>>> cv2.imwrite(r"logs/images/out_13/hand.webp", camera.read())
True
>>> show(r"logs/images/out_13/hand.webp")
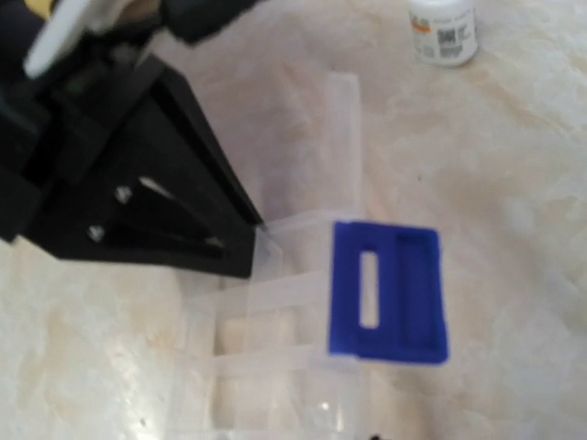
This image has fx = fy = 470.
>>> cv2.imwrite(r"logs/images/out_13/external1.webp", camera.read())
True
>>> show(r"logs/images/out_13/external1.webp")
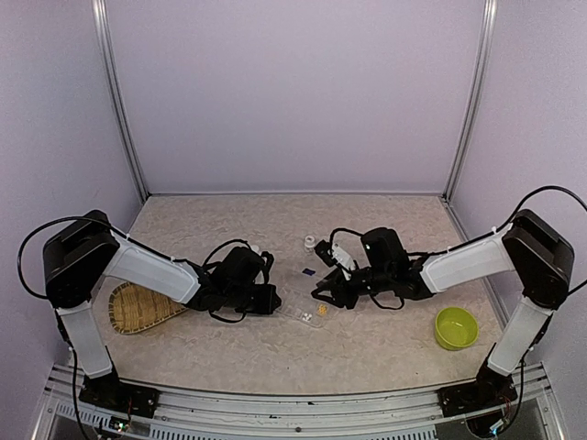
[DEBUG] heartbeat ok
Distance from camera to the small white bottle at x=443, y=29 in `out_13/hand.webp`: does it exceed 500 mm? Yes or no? no
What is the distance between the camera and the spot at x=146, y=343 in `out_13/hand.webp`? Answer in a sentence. The camera is 193 mm from the spot at x=146, y=343 in `out_13/hand.webp`.
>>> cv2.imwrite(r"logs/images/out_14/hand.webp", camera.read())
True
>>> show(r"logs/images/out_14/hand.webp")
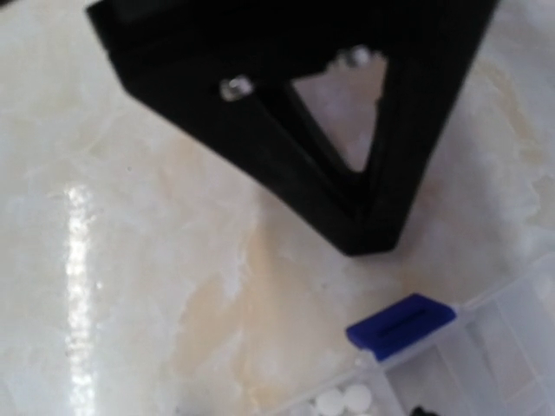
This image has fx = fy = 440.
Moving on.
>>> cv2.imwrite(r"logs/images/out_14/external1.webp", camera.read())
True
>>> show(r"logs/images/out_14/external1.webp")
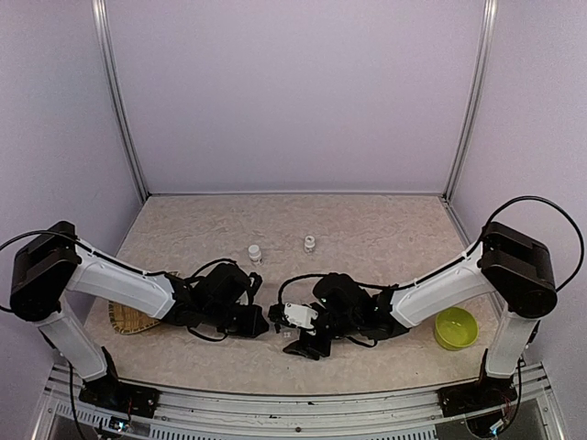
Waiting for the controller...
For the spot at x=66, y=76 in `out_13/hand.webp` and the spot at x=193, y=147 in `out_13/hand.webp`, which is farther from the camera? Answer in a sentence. That's the spot at x=193, y=147 in `out_13/hand.webp`.
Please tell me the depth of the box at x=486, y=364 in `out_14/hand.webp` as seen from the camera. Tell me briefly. Around 123 mm.
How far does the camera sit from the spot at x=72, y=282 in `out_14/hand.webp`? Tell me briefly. 126 mm, roughly.
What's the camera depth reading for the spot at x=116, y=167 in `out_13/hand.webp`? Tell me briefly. About 137 mm from the camera.
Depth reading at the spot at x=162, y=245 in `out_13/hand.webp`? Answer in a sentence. It's 170 mm away.
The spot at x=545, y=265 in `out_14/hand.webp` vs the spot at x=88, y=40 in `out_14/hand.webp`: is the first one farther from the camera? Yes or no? no
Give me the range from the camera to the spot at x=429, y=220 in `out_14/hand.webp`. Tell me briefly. Maybe 140 mm.
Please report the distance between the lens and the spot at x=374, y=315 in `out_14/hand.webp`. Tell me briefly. Roughly 123 mm.
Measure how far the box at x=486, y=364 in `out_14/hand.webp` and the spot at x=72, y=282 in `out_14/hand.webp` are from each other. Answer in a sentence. That's roughly 128 mm.
